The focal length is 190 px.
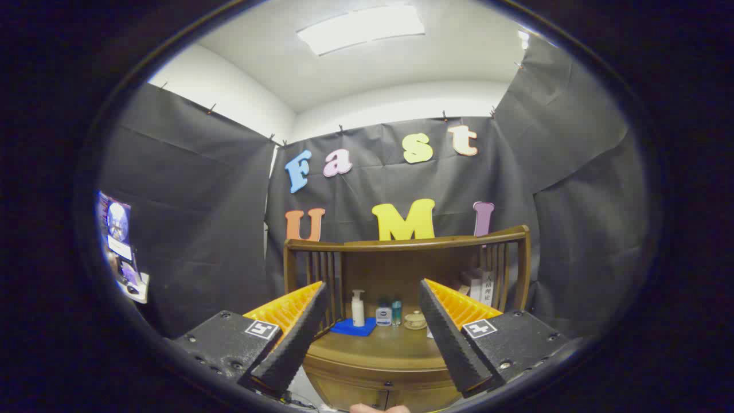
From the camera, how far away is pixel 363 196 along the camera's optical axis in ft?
3.58

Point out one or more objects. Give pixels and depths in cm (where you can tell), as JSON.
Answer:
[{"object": "countertop", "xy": [384, 343], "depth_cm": 44.1}, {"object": "saucer", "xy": [414, 320], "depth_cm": 51.7}, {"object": "small dark knob", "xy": [388, 383]}]

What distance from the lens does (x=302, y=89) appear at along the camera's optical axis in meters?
2.08

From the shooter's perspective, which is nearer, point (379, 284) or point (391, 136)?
point (379, 284)

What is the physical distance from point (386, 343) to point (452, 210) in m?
0.80

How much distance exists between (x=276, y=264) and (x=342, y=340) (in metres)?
0.88

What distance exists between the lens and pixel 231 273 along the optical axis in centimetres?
83.8

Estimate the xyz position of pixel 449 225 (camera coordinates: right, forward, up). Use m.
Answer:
(0.411, 0.918, -0.102)

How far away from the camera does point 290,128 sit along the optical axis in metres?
2.42

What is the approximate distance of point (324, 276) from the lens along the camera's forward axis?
0.57 meters

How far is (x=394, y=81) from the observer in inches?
74.96

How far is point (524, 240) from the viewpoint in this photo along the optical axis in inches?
10.34

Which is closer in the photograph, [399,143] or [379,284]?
[379,284]

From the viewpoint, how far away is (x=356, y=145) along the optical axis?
4.019 ft

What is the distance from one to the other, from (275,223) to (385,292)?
97.7cm

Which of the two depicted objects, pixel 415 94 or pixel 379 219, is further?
pixel 415 94

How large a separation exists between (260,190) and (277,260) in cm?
60.6

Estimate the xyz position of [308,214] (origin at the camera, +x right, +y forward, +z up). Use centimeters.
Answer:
(-41.7, 116.4, -4.5)
